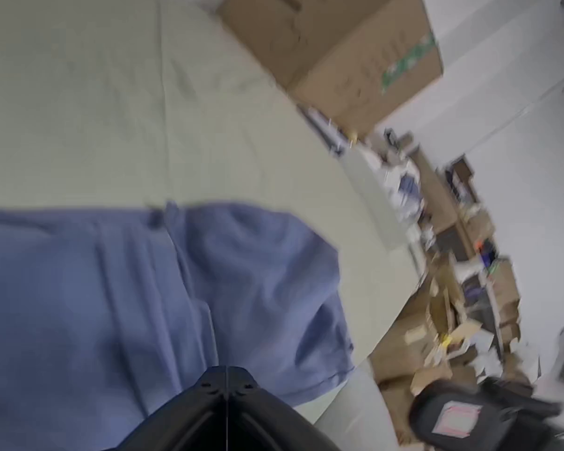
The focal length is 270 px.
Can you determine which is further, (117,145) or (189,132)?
(189,132)

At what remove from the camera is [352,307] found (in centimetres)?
36.1

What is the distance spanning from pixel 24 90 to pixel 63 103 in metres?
0.04

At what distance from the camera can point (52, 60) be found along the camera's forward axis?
0.18 metres

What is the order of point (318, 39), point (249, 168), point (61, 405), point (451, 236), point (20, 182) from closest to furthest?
point (61, 405), point (20, 182), point (249, 168), point (318, 39), point (451, 236)

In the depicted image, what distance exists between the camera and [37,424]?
0.210ft

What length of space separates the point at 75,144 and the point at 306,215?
0.30 meters

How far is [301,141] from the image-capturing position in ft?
1.76

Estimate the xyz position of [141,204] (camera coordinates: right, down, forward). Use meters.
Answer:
(-0.109, -0.018, 0.189)

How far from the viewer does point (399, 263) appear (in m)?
0.65

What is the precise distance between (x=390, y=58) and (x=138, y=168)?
2.670 feet

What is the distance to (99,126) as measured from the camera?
0.19m

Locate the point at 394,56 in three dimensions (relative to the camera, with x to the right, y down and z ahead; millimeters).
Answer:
(362, -517, 681)

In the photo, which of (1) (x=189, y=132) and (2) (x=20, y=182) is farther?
(1) (x=189, y=132)

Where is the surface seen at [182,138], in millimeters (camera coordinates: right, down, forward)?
(-104, -97, 266)

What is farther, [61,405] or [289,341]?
[289,341]

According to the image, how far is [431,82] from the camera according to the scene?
0.89 m

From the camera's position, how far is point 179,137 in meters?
0.26

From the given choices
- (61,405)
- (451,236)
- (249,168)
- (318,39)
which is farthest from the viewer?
(451,236)

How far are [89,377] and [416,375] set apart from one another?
4.468ft

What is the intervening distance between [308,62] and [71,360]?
770mm

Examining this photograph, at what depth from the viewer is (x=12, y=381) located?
66 millimetres

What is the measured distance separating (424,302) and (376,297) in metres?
0.93
